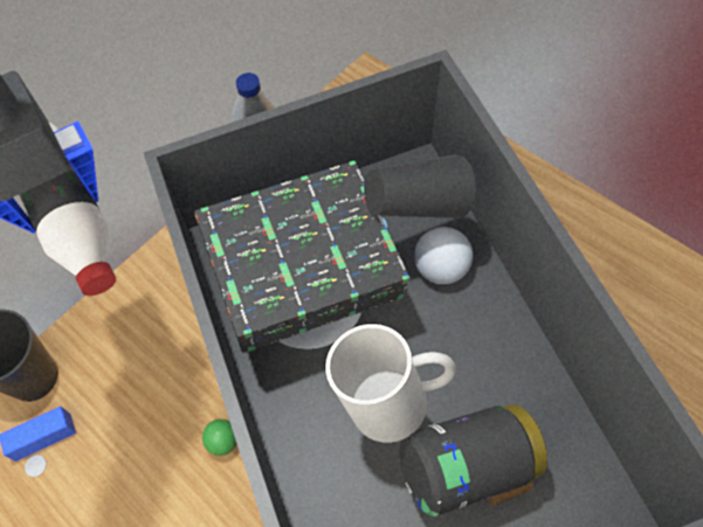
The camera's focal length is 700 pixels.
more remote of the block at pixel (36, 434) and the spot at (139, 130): spot at (139, 130)
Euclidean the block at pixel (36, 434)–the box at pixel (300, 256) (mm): 379
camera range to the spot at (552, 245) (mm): 774
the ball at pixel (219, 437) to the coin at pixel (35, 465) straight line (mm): 234
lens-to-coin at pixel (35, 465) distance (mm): 815
